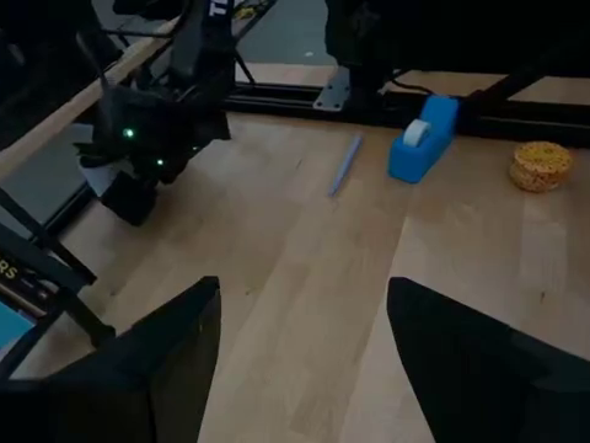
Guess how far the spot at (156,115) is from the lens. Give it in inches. 17 inches.
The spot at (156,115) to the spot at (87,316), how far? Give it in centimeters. 23 centimeters.
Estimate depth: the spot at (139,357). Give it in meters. 0.06 meters.
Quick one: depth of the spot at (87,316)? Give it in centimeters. 40 centimeters.
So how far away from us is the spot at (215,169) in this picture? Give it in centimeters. 63 centimeters.
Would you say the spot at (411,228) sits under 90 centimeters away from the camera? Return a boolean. True
